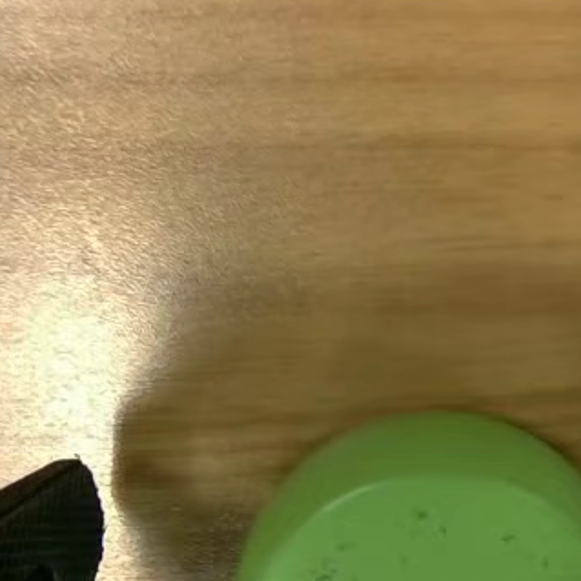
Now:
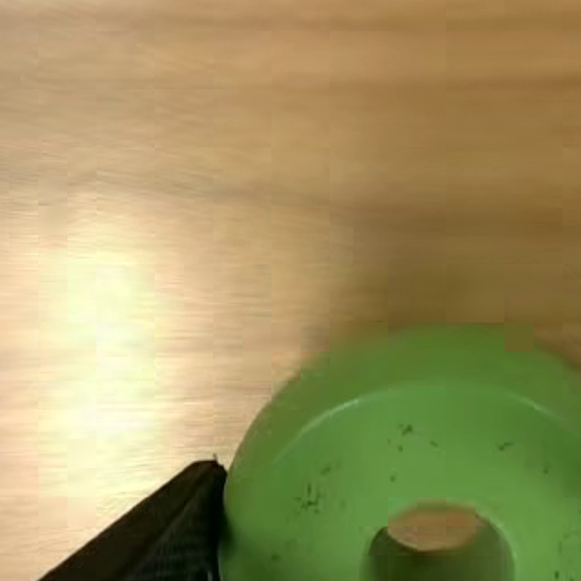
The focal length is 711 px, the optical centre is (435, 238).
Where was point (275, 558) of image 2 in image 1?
moved
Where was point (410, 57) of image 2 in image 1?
[239, 115]
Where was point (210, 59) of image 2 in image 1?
[16, 116]
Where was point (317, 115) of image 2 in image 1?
[136, 179]
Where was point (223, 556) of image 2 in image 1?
on the gripper
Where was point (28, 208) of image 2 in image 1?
out of view
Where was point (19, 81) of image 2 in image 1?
out of view
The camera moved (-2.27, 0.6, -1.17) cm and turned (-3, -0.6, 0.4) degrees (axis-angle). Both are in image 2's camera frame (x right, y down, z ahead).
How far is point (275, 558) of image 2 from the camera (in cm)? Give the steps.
Match in image 1: it moved, so can't triangulate
Depth by eye ≈ 8.0 cm
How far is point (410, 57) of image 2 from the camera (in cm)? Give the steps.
Match in image 1: (239, 115)
Lens distortion: small
Without the rotation = (239, 115) rotated by (3, 0.6, -0.4) degrees = (244, 78)
Parallax in x = 244 − 410 = -166 px
Pixels from centre = 244 − 435 = -191 px
Depth = (focal length × move right − pixels from centre × move ahead) / parallax = (711 × (-2.27) − (-191) × (-1.17)) / (-166) = (-1613.97 − 223.47) / (-166) = -1837.44 / (-166) = 11.1 cm
